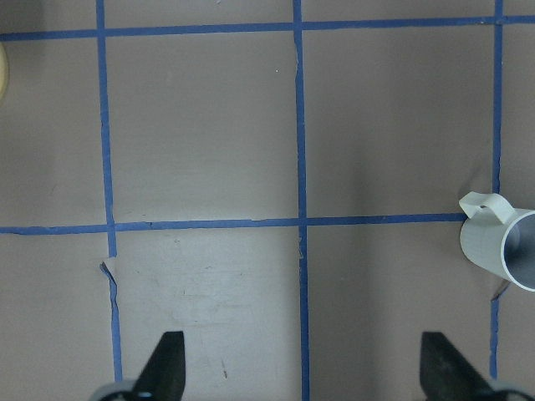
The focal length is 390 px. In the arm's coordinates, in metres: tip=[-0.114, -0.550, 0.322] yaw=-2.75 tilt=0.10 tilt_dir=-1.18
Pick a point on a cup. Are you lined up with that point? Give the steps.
Cup: pixel (501, 246)
Where the gripper would land: (282, 244)
Error right in the picture ≈ 0.219 m
Error up in the picture ≈ 0.004 m
Picture right, in the arm's axes = (cos(yaw), sin(yaw)) = (cos(-2.75), sin(-2.75)) = (-0.924, -0.382)
Picture up, in the arm's axes = (-sin(yaw), cos(yaw)) = (0.382, -0.924)
Move = error right × picture right + error up × picture up = 0.219 × (-0.924, -0.382) + 0.004 × (0.382, -0.924) = (-0.201, -0.087) m
New position = tip + move = (-0.114, -0.550) + (-0.201, -0.087) = (-0.315, -0.637) m
Distance to move = √((-0.201)² + (-0.087)²) = 0.219 m
Lined up (within 0.02 m)? 0.219 ≥ 0.02, so no
